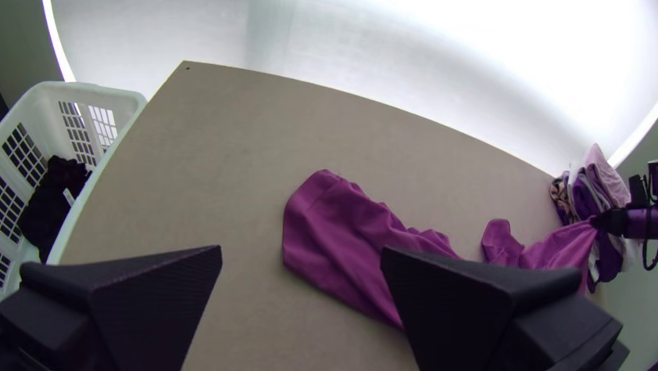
the spot at (x=261, y=172) depth	32.9cm.
the white plastic basket @ (x=119, y=95) camera depth	34.5cm.
more distant of the spot at (x=225, y=27) / the spot at (x=163, y=132)	The spot at (x=225, y=27).
the spot at (x=498, y=8) distance to camera	36.2cm.
range to the spot at (x=450, y=81)	52.2cm.
the spot at (x=230, y=255) or the spot at (x=191, y=168) farther away	The spot at (x=191, y=168).
